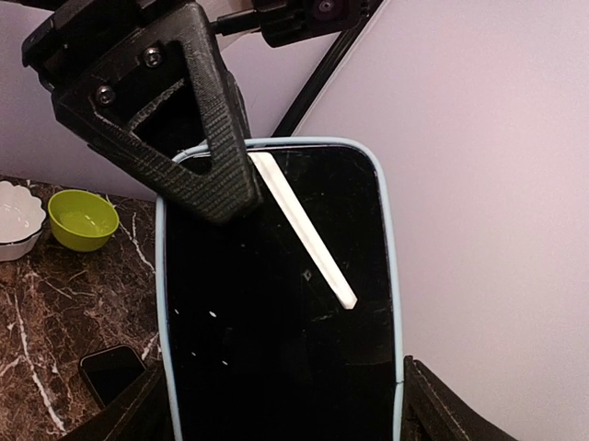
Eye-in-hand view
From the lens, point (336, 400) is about 84 millimetres away.
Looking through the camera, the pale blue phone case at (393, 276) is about 92 millimetres away.
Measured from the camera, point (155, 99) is 103 millimetres away.
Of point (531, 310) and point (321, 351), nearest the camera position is point (321, 351).
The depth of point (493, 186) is 464 millimetres.
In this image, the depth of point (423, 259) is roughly 532 millimetres.
